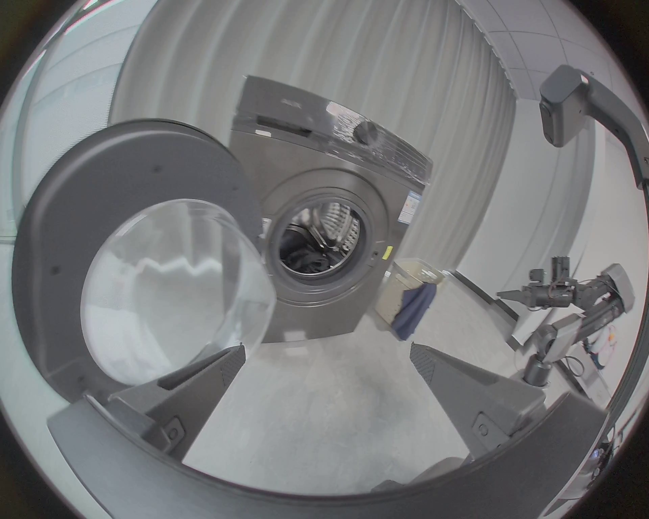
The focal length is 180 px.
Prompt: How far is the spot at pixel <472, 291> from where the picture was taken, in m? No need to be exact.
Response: Maybe 1.92 m.

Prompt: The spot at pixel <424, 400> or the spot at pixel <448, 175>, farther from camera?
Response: The spot at pixel <448, 175> is the more distant one.

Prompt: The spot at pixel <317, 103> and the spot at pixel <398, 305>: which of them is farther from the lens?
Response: Probably the spot at pixel <398, 305>.

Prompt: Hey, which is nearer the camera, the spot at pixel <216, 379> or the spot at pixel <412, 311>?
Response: the spot at pixel <216, 379>

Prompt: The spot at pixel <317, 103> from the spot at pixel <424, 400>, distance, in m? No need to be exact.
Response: Roughly 1.10 m in a straight line.

